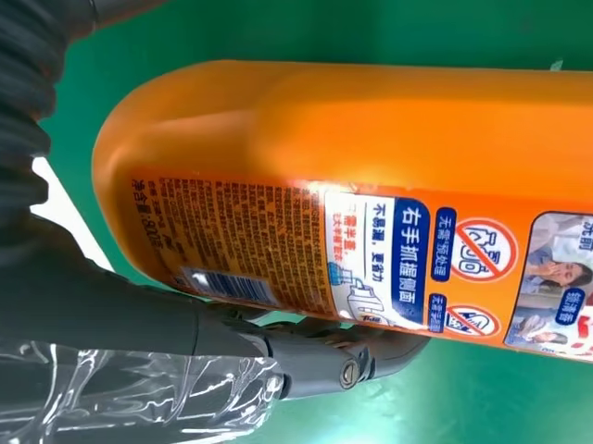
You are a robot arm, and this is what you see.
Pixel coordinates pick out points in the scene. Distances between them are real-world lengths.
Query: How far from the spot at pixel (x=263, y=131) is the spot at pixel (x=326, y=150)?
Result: About 0.7in
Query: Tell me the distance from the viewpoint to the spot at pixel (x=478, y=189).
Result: About 3.3in
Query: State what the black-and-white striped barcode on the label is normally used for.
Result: Scanning to identify the product
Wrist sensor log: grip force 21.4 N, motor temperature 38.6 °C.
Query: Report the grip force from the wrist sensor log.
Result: 21.4 N
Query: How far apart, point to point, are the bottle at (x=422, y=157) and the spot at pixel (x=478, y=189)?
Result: About 0.6in
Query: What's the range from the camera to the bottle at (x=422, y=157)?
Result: About 3.5in
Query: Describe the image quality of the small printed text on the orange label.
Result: Slightly soft and hard to read
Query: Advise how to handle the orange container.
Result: Grip it firmly around its sides and keep it steady, since its smooth, glossy surface may slip.
